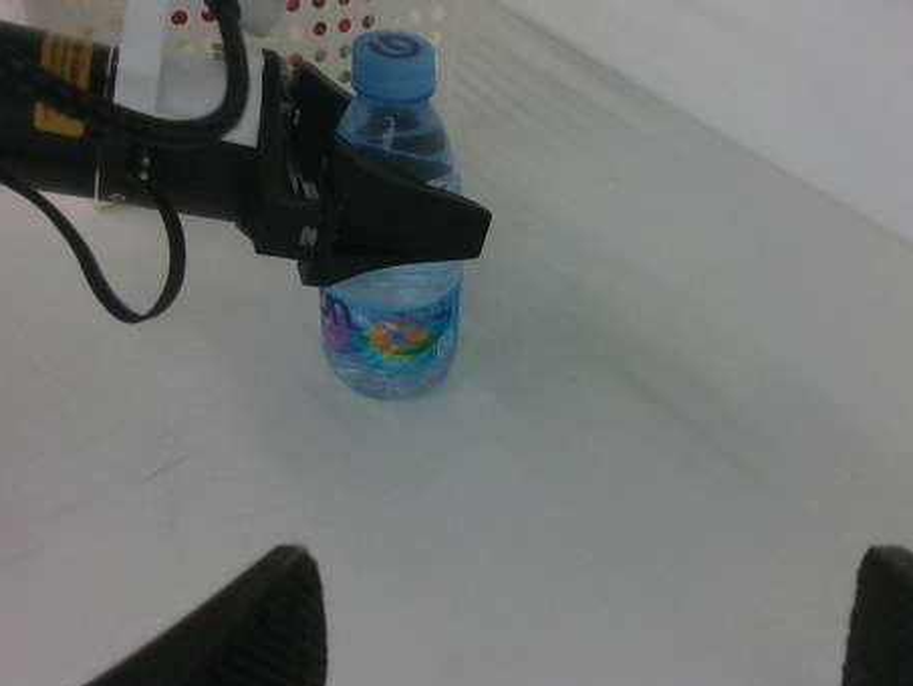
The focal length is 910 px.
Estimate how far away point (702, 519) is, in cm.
41.9
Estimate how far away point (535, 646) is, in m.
0.360
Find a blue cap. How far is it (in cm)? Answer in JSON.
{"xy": [394, 57], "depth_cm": 33.9}
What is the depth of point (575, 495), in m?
0.420
